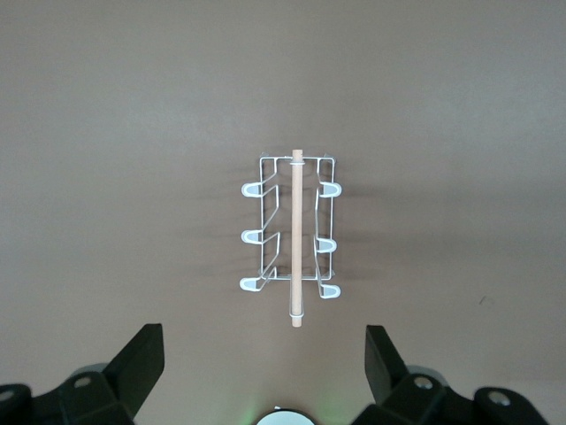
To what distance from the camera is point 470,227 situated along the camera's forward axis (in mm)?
633

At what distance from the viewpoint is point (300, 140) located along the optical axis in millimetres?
615

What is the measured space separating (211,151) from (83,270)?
0.355 metres

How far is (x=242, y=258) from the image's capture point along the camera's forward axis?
0.662 meters

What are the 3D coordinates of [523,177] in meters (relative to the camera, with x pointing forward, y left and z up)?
(0.612, -0.428, 0.070)

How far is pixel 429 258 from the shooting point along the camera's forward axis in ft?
2.125

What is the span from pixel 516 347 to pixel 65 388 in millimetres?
807

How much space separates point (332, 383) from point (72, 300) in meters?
0.558

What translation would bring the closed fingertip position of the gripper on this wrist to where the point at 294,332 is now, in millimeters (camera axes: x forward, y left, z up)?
(524, -27, -171)

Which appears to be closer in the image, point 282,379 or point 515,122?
point 515,122

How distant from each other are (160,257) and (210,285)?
111 millimetres

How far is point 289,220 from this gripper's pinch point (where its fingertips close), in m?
0.482

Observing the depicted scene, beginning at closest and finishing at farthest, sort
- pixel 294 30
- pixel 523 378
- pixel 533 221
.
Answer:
pixel 294 30 → pixel 533 221 → pixel 523 378

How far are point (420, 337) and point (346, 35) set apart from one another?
1.908 ft

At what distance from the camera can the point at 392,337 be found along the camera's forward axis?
0.682 metres

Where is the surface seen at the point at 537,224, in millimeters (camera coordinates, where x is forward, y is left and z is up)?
(628, -465, -15)

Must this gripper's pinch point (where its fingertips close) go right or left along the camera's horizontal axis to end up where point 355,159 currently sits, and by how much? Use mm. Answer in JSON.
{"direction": "right", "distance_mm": 135}

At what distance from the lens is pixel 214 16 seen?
0.582 metres

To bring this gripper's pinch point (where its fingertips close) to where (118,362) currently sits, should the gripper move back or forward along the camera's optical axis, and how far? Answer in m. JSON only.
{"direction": "back", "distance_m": 0.048}

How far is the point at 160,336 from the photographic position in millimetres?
149

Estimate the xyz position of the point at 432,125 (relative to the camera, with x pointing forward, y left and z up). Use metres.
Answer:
(0.601, -0.258, 0.160)

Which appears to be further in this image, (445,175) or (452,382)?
(452,382)

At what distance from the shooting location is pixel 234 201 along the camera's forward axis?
0.641m

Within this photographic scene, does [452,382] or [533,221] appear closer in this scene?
[533,221]

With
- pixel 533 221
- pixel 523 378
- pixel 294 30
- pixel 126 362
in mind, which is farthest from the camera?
pixel 523 378

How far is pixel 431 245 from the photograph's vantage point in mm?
643

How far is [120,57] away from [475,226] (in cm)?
71.0
